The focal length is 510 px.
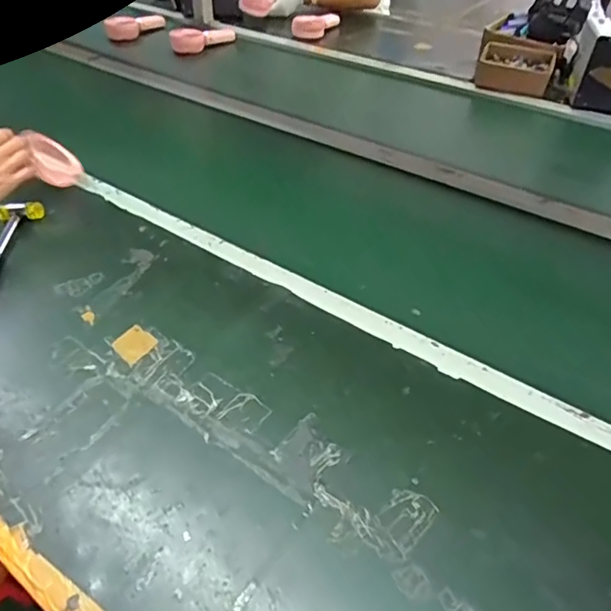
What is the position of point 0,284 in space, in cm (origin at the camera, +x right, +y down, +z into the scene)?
(-39.7, -2.7, 66.8)

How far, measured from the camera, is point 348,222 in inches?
32.38

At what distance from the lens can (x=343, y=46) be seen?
4.462 feet

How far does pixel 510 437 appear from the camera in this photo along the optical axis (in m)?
0.511

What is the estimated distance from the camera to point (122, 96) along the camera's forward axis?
1163 mm

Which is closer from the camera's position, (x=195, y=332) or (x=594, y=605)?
(x=594, y=605)

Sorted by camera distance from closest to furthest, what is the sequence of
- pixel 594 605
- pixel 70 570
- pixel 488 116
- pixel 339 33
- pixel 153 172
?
1. pixel 594 605
2. pixel 70 570
3. pixel 153 172
4. pixel 488 116
5. pixel 339 33

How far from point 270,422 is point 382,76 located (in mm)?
922

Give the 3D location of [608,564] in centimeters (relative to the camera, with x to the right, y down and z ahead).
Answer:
(25.5, 21.9, 43.2)

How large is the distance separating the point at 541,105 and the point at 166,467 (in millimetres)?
997

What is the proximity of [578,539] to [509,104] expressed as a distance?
2.929 feet

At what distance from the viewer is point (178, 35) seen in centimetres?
122.1

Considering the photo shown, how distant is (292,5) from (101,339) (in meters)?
1.150

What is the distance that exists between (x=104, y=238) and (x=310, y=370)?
371 mm

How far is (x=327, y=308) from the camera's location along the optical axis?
639mm

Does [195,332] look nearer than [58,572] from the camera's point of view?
No

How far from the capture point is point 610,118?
992 millimetres

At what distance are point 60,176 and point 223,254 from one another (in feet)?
1.011

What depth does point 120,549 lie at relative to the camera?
459 mm

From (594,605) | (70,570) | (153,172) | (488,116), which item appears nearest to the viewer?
(594,605)

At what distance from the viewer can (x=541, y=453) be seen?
49.8 cm

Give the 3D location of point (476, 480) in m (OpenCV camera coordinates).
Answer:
(0.161, 0.165, 0.481)

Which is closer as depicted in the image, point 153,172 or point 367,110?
point 153,172
